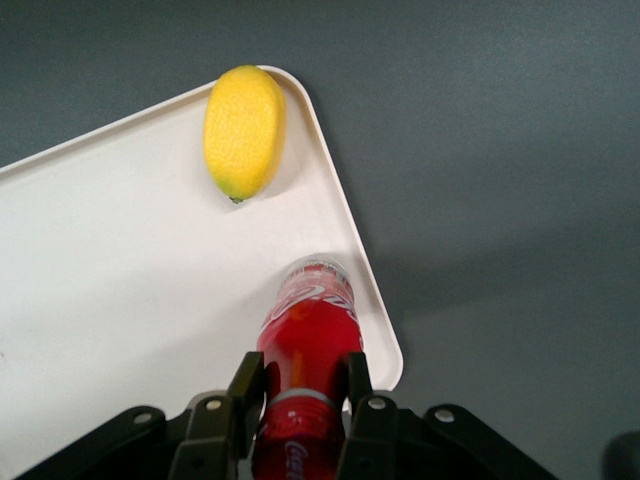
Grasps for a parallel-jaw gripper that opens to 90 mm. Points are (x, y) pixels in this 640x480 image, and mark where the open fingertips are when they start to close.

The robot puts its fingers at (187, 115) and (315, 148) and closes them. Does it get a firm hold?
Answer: Yes

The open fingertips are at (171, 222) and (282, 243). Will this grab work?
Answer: No

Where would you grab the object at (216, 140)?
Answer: [[198, 131], [302, 147]]

